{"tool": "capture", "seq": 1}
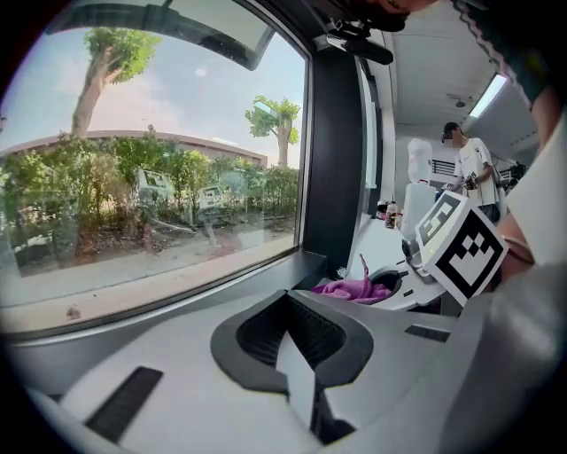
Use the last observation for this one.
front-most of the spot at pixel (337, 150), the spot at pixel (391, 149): the spot at pixel (337, 150)
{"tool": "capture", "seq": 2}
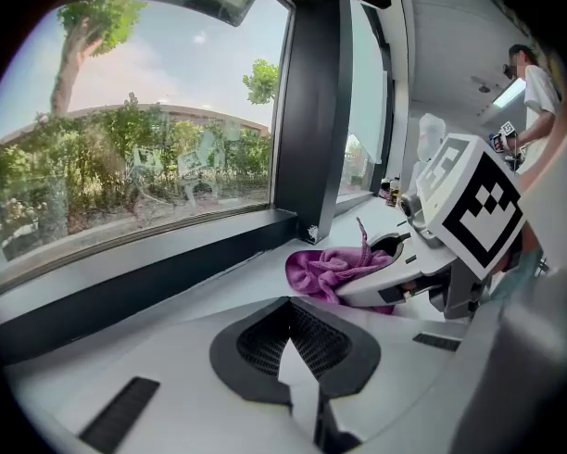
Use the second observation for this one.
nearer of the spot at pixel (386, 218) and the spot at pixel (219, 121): the spot at pixel (219, 121)
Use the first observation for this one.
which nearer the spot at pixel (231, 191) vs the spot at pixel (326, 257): the spot at pixel (231, 191)
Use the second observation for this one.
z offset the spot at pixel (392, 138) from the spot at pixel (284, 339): 167.1 centimetres
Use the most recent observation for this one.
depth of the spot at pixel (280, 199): 31.7 centimetres
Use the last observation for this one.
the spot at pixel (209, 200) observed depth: 22.5 centimetres
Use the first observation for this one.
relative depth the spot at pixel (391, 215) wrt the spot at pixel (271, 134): 71.7 centimetres
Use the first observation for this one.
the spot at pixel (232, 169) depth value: 18.2 centimetres
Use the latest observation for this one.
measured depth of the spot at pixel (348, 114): 22.4 centimetres
